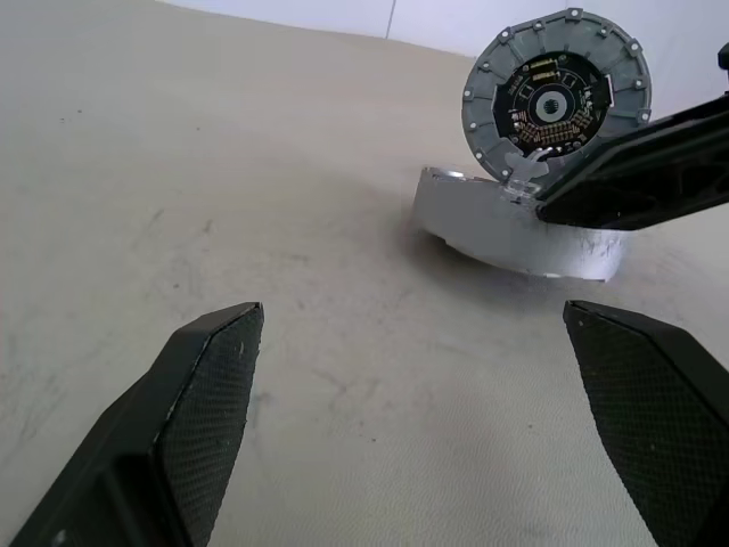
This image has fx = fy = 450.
what is distance of the spot at pixel 531,336 to the camera
(Unit: cm)

18.4 cm

What's the extra depth of the spot at pixel 381,251 beyond the spot at pixel 146,263 in cm?

4.1 cm

I want the depth gap: how far behind the spot at pixel 174,447 is the spot at pixel 18,367 in cm?

6.6 cm

The spot at pixel 617,325 is how far from the camera in cm?

8.1 cm

Give the 3D distance separating the spot at pixel 18,367 and the spot at pixel 531,336. (Unit: cm)

17.7 cm

What's the z-distance of the spot at pixel 178,523 from the camera in cm?

6.1 cm

